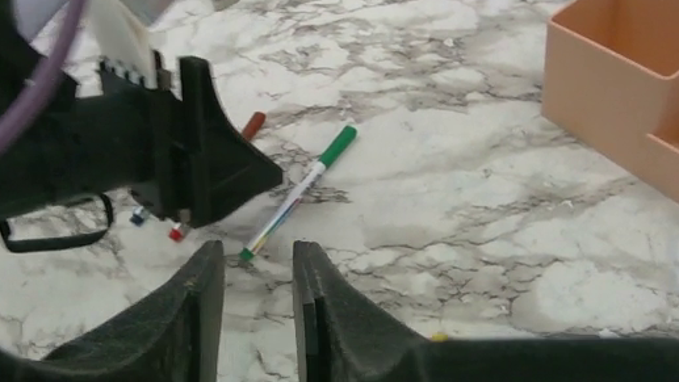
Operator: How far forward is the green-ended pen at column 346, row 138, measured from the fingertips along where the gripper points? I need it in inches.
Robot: Approximately 8.8 in.
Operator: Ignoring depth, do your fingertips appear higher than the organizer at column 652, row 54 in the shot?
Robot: No.
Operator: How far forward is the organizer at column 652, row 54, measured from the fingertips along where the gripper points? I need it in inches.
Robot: Approximately 7.9 in.
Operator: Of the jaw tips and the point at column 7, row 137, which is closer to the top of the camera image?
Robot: The point at column 7, row 137 is closer to the top edge than the jaw tips.
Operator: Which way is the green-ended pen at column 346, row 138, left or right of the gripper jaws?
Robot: I'm going with right.
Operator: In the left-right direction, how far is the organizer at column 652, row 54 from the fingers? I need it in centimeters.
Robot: Best guess: 25.7 cm to the right.
